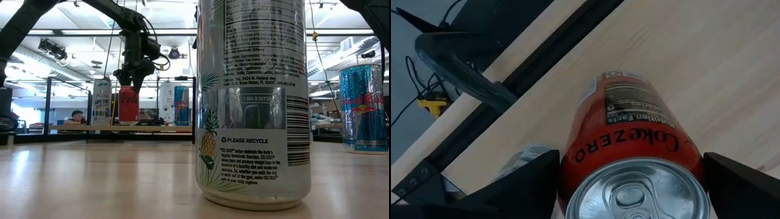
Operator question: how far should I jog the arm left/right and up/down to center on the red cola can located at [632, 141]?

Left 0.004 metres; up 0.017 metres.

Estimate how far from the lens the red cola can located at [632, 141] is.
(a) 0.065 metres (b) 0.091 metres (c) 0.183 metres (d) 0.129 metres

b

